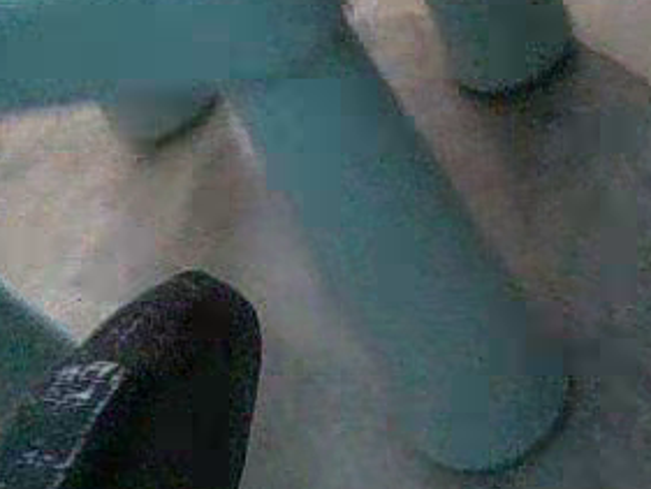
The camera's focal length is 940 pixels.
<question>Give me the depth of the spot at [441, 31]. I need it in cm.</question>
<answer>About 71 cm from the camera.</answer>
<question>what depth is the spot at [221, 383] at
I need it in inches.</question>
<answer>Estimated at 4 in.</answer>
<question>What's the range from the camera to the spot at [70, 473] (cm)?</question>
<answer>It's about 7 cm away.</answer>
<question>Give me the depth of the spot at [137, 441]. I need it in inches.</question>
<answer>That's 3 in.</answer>
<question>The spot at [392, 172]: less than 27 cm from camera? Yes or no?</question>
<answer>No.</answer>
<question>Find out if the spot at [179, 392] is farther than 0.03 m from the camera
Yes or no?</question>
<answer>Yes.</answer>
